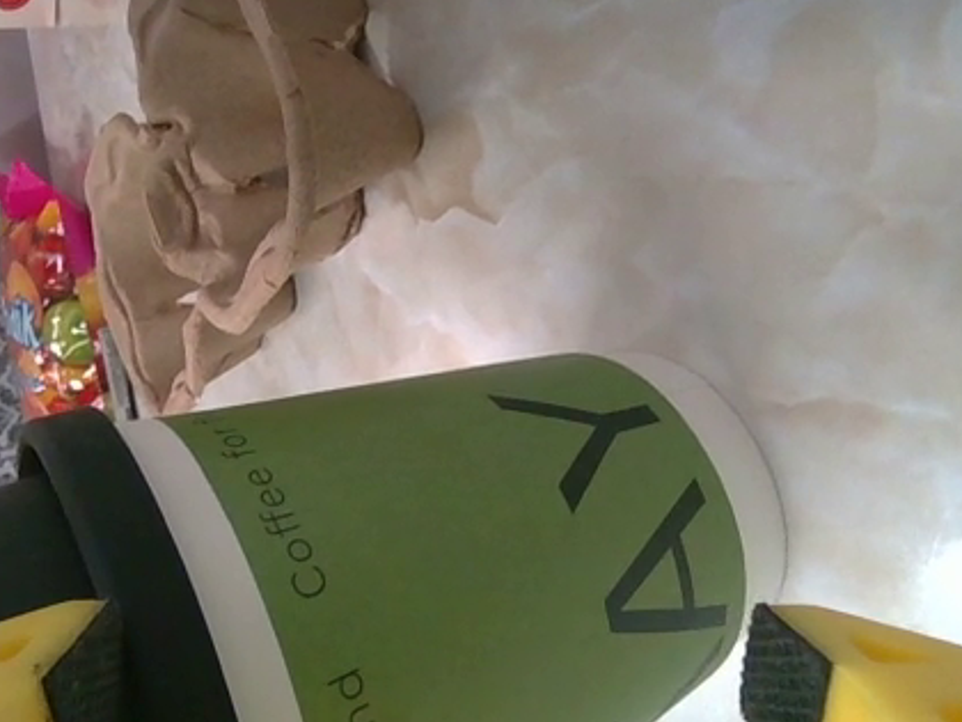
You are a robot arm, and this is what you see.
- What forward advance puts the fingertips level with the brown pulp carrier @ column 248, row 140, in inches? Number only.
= 8.2
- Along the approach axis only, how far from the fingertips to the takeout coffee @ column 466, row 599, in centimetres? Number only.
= 1.6
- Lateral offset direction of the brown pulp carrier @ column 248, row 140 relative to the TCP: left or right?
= left
